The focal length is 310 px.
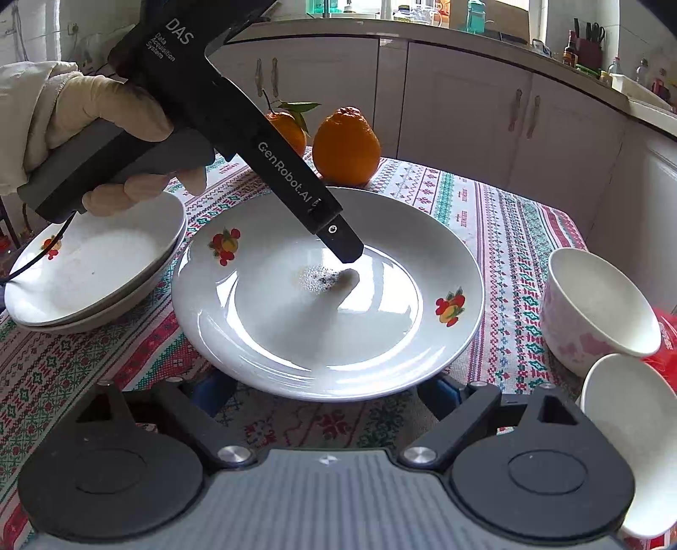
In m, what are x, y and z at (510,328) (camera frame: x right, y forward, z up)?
(0.135, 0.203, -0.027)

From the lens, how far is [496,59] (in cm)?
62.5

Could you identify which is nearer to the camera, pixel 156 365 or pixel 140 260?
pixel 156 365

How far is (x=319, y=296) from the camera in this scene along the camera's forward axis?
180 mm

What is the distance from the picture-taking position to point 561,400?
0.07 meters

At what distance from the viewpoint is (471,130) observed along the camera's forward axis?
0.81 m

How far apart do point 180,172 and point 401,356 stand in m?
0.17

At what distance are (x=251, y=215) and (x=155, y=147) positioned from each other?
76 millimetres

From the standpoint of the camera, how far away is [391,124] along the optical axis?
88.7 centimetres

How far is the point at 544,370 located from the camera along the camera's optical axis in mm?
173

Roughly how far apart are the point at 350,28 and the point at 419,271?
2.993 feet

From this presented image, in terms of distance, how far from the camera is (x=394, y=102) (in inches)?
32.89

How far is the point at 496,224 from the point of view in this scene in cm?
31.8

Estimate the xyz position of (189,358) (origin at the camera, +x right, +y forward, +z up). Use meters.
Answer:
(-0.084, 0.177, -0.042)

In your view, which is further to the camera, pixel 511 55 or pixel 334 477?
pixel 511 55

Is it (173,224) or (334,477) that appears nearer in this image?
(334,477)

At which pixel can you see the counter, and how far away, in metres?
(451, 37), 0.617 metres

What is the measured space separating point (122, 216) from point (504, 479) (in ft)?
1.11
